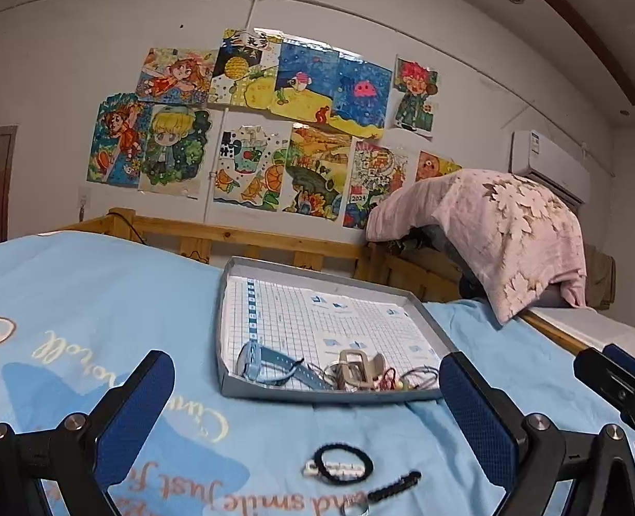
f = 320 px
Point (x=331, y=94) and the white hair clip near (x=336, y=468): which is further from the camera? Return JSON.

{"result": "point (x=331, y=94)"}

Camera-to-point (x=253, y=183) range? Use mm. Return JSON.

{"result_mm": 1219}

Can you tell me which is farther away, point (x=419, y=2) or point (x=426, y=288)? Return JSON.

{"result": "point (x=419, y=2)"}

